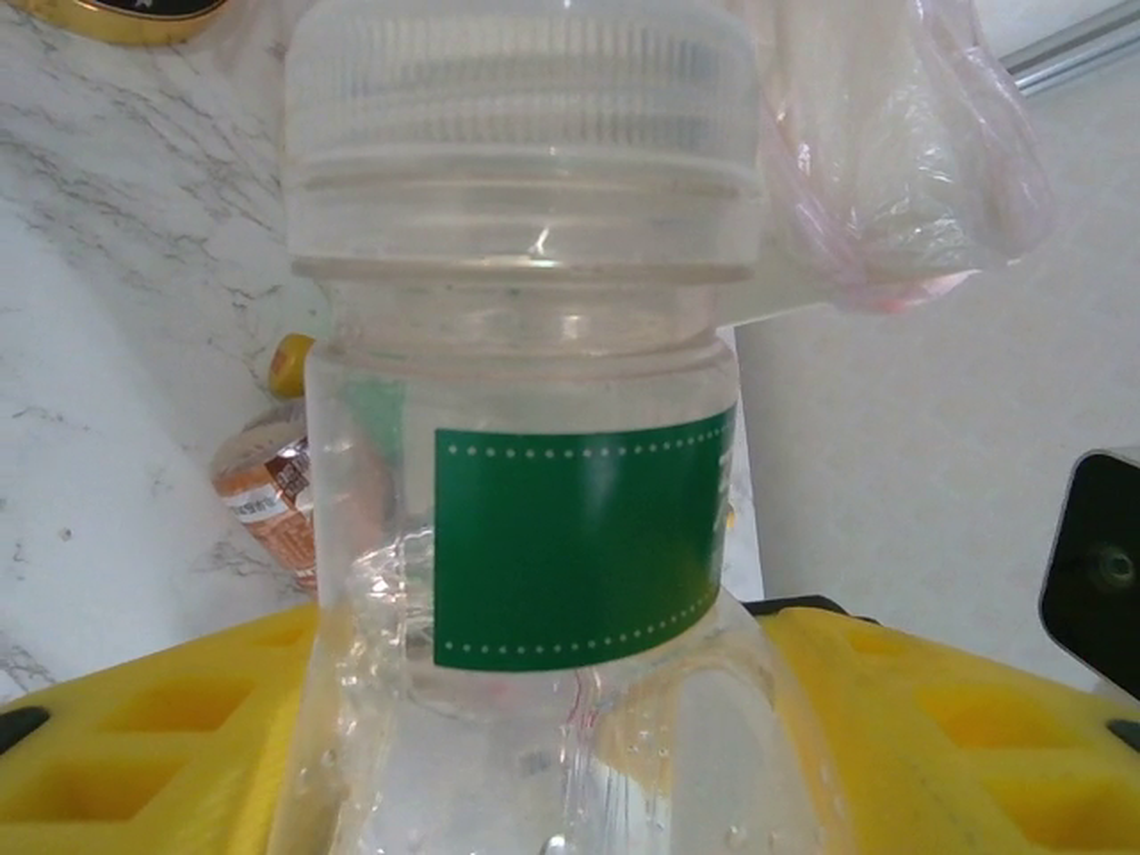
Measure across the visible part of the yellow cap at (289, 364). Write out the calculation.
Actual size ≈ 3.1 cm
Edges: (283, 398), (296, 334)
Size in pixels = √((296 - 283)² + (398 - 334)²) = 65 px
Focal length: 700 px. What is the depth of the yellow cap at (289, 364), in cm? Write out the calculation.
Distance = focal length · actual size / size in pixels = 700 · 3.1 / 65 = 33.4 cm
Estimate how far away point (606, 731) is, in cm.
7.7
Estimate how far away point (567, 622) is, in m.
0.07
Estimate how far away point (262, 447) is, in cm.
27.5
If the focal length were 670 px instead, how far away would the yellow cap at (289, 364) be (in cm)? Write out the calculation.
Distance = focal length · actual size / size in pixels = 670 · 3.1 / 65 = 32.0 cm
